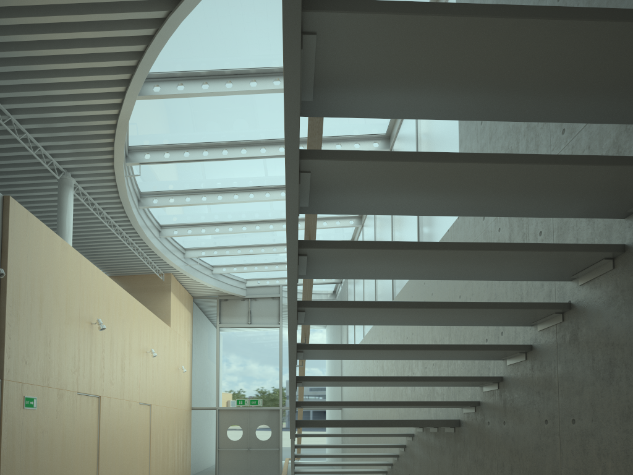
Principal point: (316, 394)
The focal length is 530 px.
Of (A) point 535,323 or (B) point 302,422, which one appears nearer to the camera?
(A) point 535,323

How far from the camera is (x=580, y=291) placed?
280cm

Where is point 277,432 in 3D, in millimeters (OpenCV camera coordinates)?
(-1218, 1173, 16555)

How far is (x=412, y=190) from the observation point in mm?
2138

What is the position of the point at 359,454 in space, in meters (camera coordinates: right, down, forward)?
(0.62, 0.87, 7.61)

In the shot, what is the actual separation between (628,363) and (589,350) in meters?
0.33

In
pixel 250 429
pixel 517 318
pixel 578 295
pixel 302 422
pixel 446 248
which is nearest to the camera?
pixel 446 248

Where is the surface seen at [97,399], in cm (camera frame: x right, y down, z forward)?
(-358, 7, 858)

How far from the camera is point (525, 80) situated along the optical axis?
5.57ft

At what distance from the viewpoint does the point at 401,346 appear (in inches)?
131

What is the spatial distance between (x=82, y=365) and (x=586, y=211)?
7.31m

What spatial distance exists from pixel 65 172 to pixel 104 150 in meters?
0.94

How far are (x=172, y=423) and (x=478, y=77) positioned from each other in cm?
1301

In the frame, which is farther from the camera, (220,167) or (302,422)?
(220,167)

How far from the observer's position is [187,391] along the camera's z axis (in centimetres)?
1578

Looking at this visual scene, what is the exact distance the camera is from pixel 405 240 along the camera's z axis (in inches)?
288

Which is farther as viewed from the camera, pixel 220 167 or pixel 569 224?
pixel 220 167

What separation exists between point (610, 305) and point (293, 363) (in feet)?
5.86

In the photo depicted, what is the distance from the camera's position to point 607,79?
1.69 meters

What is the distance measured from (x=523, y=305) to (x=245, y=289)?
14.5m

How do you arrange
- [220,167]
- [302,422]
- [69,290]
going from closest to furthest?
[302,422] < [69,290] < [220,167]

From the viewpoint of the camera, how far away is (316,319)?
314cm

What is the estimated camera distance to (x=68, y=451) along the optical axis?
24.3 feet
